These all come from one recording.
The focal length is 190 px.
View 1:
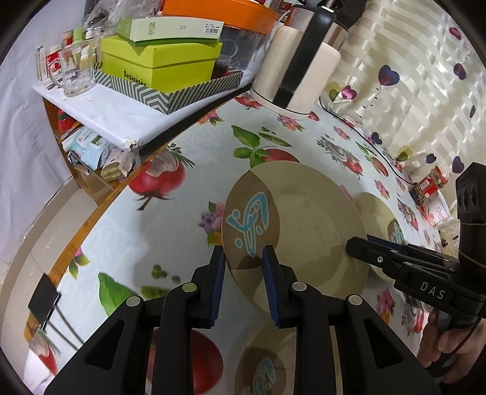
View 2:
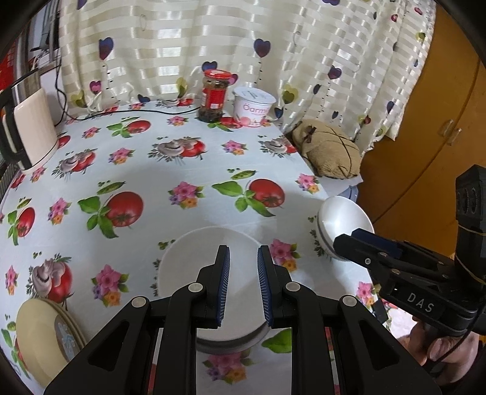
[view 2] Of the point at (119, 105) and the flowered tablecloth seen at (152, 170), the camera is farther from the point at (119, 105).
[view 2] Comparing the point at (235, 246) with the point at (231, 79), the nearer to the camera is the point at (235, 246).
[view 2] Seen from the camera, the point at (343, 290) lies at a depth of 24.3 cm.
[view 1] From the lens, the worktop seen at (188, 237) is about 15.9 cm away.
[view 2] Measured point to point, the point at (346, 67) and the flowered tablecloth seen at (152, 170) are 78.2 cm apart.
